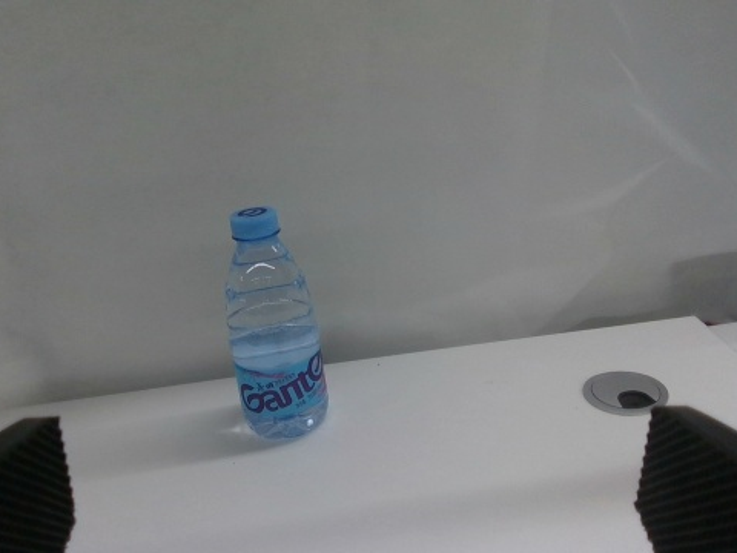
In a left-right flipped copy of this image, is the bottle at [274, 329] to the right or left of the gripper?

Right

From the camera's view, which side of the bottle at [274, 329] should I push, left or right, to slide it toward the round grey grommet at [628, 394]?

Left

